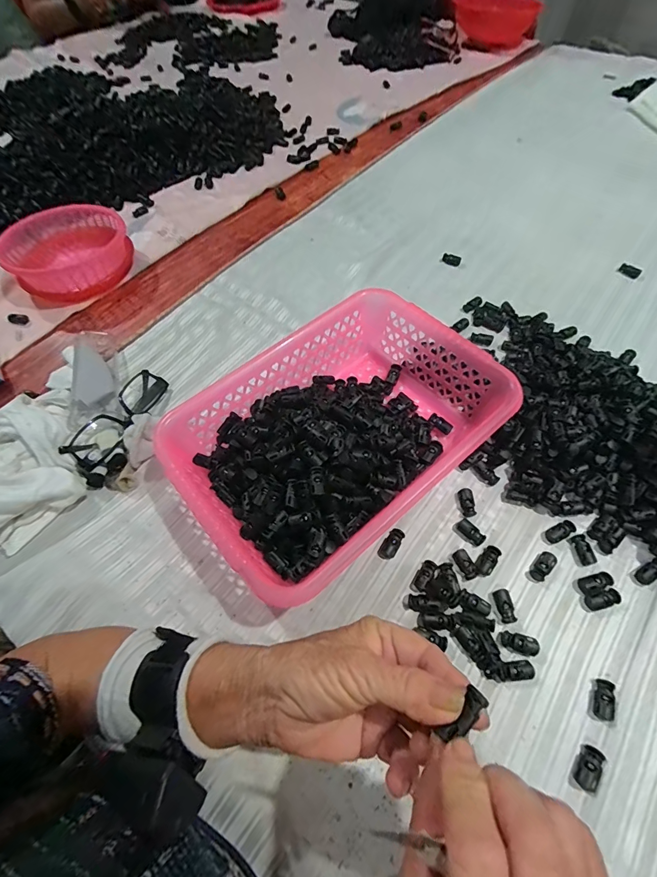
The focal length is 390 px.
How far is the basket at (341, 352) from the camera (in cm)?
38.6
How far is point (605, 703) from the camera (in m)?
0.29
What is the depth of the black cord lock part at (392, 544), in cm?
36.5
